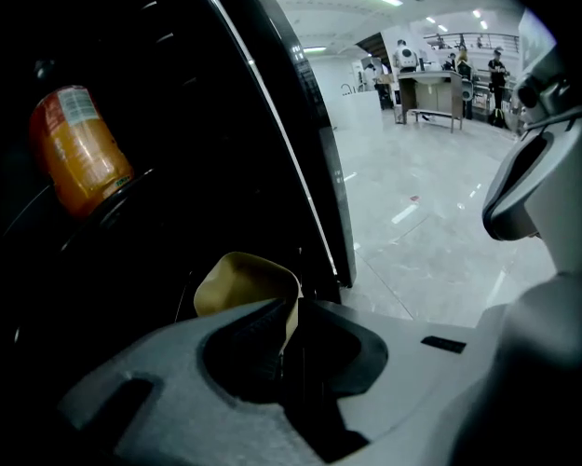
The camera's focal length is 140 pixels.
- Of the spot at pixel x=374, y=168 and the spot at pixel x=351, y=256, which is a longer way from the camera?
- The spot at pixel x=374, y=168 is the farther one.
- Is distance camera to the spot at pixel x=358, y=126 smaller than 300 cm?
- Yes.
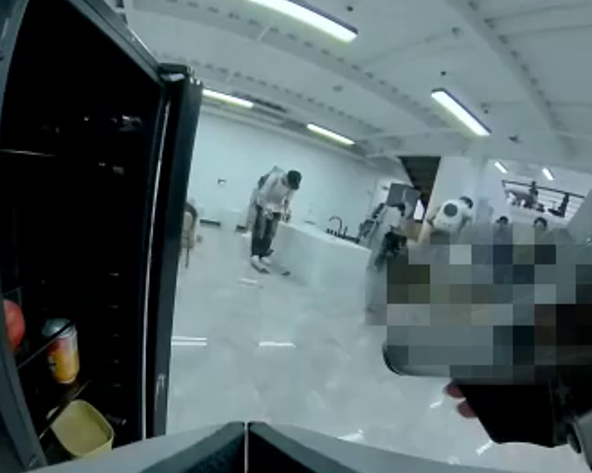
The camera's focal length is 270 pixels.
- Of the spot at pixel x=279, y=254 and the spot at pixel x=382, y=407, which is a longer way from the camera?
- The spot at pixel x=279, y=254 is the farther one.
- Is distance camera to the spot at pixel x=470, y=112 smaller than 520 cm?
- Yes.
